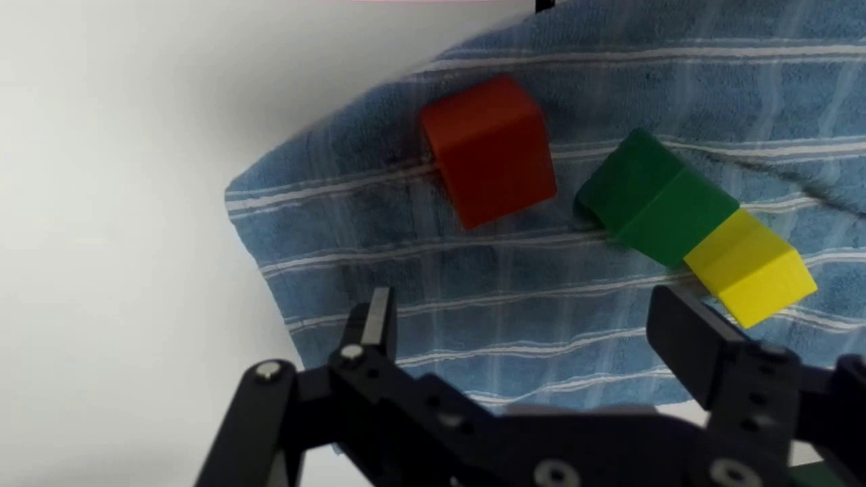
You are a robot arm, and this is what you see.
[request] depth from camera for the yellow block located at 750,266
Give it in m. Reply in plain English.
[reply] In camera coordinates, the yellow block located at 750,266 has a depth of 0.287 metres.
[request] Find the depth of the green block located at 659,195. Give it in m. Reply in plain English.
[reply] The green block located at 659,195 is at a depth of 0.238 metres.
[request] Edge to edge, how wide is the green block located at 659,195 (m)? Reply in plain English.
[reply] From the image, the width of the green block located at 659,195 is estimated at 0.069 metres.
